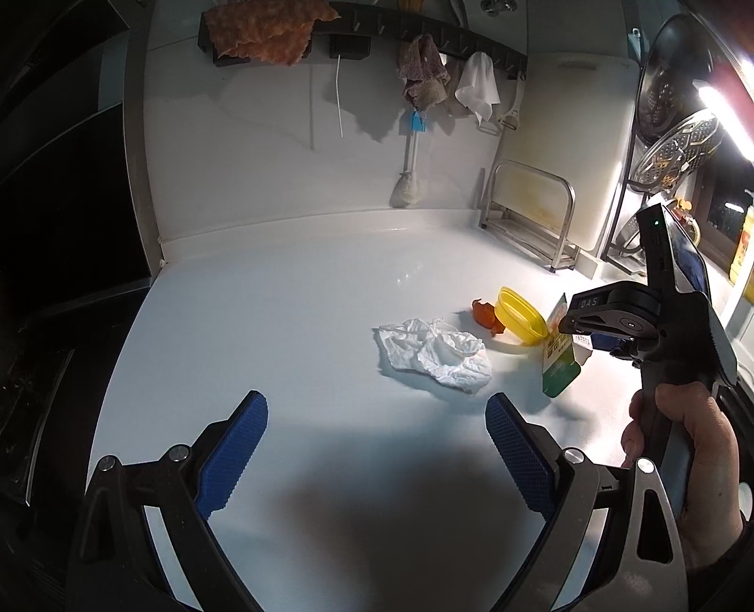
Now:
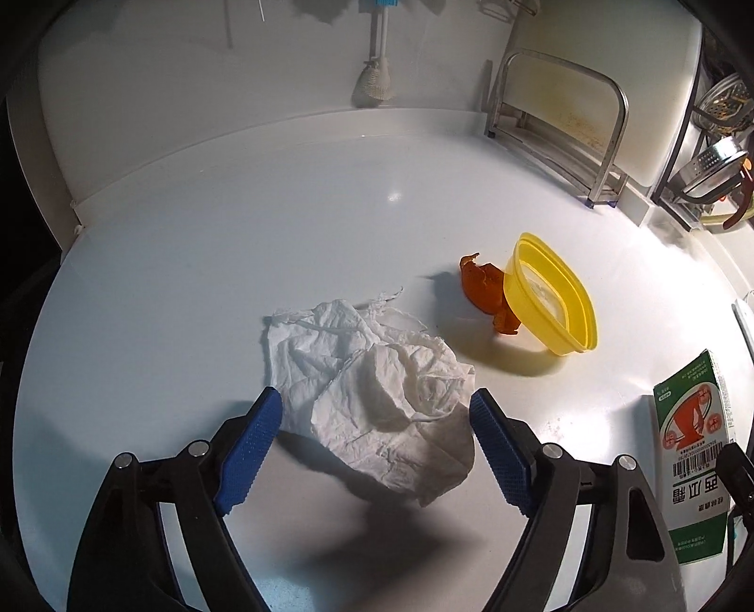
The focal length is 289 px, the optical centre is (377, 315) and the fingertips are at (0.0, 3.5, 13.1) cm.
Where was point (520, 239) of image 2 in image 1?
[501, 290]
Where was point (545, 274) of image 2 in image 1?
[517, 308]
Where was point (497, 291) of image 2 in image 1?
[492, 314]
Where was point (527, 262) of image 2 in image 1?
[505, 302]
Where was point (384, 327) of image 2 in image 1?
[440, 330]
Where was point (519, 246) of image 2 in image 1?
[501, 293]
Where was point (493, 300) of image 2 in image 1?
[490, 319]
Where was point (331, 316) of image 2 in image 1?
[413, 326]
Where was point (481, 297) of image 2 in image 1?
[484, 318]
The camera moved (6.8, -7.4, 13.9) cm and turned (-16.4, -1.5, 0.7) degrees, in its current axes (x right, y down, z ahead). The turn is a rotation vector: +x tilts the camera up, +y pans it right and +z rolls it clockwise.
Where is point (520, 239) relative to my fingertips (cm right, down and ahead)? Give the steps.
Match in image 1: (501, 290)
Lens distortion: too large to triangulate
Depth by eye ≈ 15.0 cm
Right of the camera ≈ 8.4 cm
Down from the camera ≈ -4.4 cm
Offset = (right, down, depth) - fingertips = (8.4, -4.4, 15.0) - (0.0, 3.5, 13.1) = (8.4, -7.9, 1.9) cm
If I closed now, would that point be between the fingertips? no
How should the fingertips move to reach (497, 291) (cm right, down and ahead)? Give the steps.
Match in image 1: (492, 314)
Lens distortion: small
Without the rotation = (492, 314) rotated by (16.4, 1.5, -0.7) degrees = (506, 227)
Disparity in y = 227 - 291 = -64 px
Pixels from centre = 227 - 315 = -88 px
Depth = (focal length · move down - pixels from centre · move ahead) / disparity = (289 · (-7.4) - (-88) · 13.9) / (-64) = (-2138.6 - (-1223.2)) / (-64) = -915.4 / (-64) = 14.3 cm
Right of the camera ≈ 6.4 cm
Down from the camera ≈ -1.3 cm
Offset = (right, down, depth) - fingertips = (6.4, -1.3, 14.3) - (0.0, 3.5, 13.1) = (6.4, -4.8, 1.2) cm
If I closed now, would that point be between the fingertips? no
